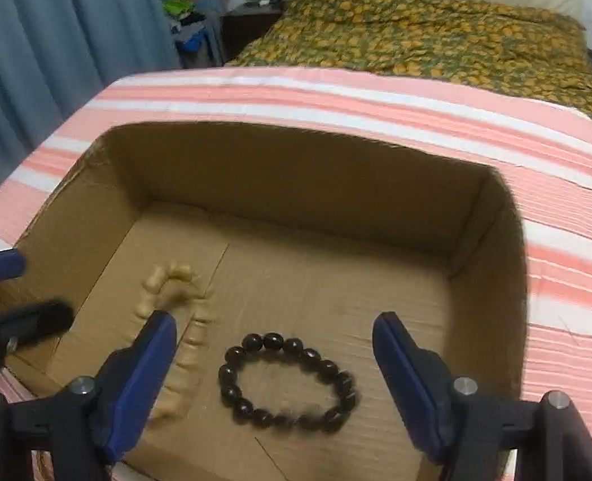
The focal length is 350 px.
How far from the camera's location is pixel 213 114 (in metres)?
0.421

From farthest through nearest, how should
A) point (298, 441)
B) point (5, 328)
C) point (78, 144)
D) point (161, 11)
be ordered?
point (161, 11)
point (78, 144)
point (298, 441)
point (5, 328)

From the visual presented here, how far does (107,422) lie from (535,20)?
2.194 m

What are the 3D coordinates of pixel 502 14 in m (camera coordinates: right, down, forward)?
(1.144, -1.183, 1.323)

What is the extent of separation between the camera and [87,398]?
0.067 metres

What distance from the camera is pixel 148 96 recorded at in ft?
1.604

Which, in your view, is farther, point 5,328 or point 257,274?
point 257,274

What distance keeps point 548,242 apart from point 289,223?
236mm

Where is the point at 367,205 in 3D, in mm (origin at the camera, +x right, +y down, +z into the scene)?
(50, -24, 238)

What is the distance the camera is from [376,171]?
213 millimetres

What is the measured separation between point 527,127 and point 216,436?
477 millimetres

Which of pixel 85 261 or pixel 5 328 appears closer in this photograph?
pixel 5 328

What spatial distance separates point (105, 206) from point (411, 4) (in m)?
1.810

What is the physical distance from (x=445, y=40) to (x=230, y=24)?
1364 millimetres

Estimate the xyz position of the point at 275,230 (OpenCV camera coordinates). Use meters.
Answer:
(-0.016, -0.008, 0.281)

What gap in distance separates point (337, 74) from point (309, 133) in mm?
320

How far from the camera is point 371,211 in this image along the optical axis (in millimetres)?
241

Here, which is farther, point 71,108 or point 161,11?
point 161,11

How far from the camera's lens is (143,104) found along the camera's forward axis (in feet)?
1.550

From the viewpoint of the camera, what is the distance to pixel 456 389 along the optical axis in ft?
0.245

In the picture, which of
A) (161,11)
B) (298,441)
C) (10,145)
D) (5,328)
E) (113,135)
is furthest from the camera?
(161,11)

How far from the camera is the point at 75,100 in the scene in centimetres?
128.0

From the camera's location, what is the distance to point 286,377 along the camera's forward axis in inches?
8.10
